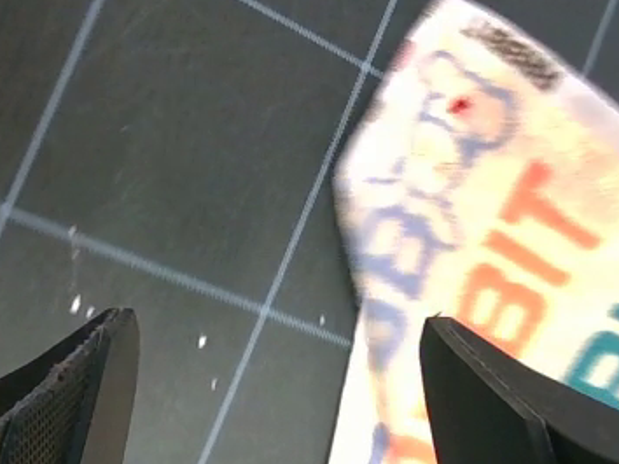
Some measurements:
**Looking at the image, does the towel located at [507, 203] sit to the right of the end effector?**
Yes

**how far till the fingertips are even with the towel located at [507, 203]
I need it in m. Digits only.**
0.11

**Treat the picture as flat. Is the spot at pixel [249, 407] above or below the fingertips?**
Below

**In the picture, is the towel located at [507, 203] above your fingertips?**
Yes

